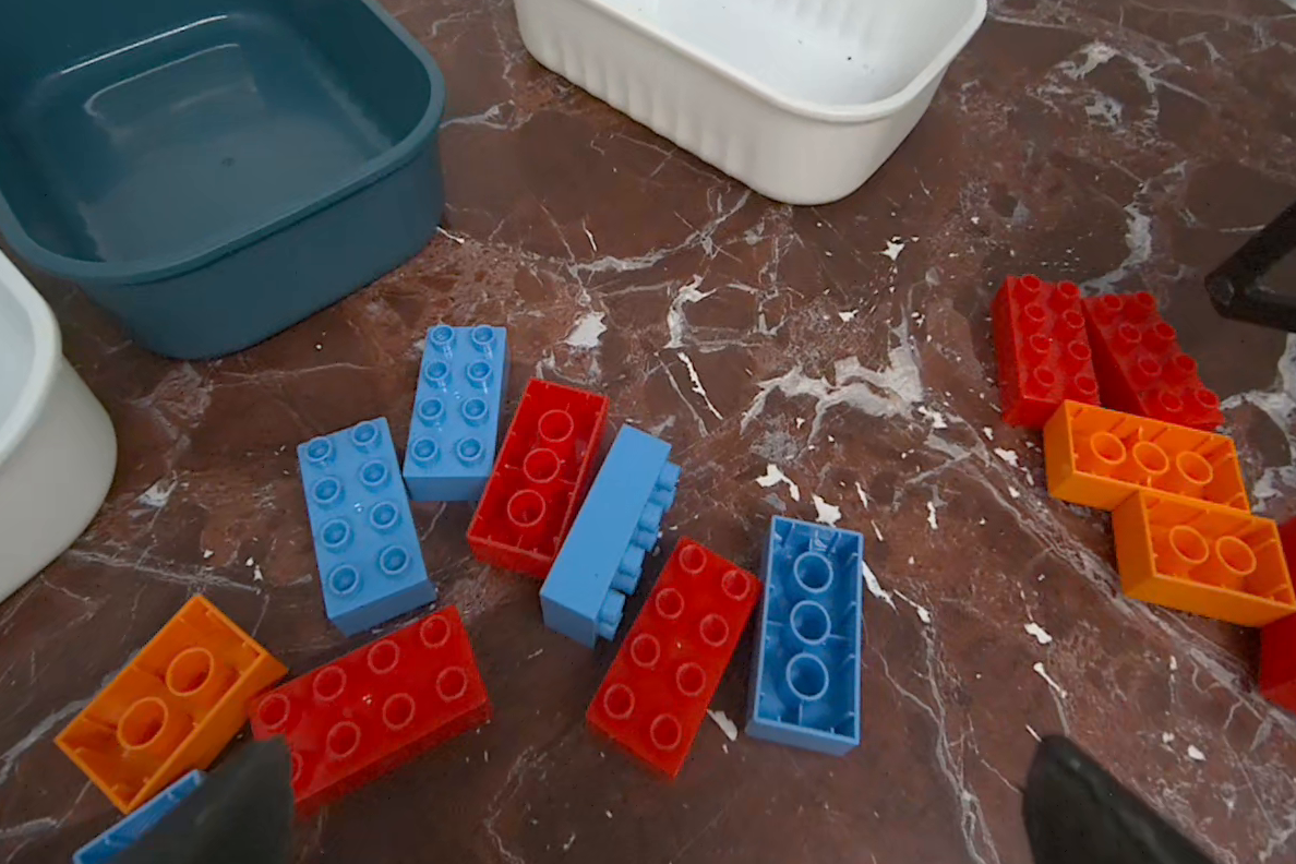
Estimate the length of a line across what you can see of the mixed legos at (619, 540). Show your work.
Real size ≈ 2.6 cm
Edges: (575, 521), (647, 553)
Size in pixels = √((647 - 575)² + (553 - 521)²) = 79 px
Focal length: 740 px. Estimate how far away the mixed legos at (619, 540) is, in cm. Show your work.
Depth = focal length · real size / size in pixels = 740 · 2.6 / 79 = 24.4 cm
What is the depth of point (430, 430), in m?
0.271
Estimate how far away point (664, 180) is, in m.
0.379
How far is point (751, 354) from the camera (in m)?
0.322
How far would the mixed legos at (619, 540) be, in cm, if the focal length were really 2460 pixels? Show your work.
Depth = focal length · real size / size in pixels = 2460 · 2.6 / 79 = 81.0 cm
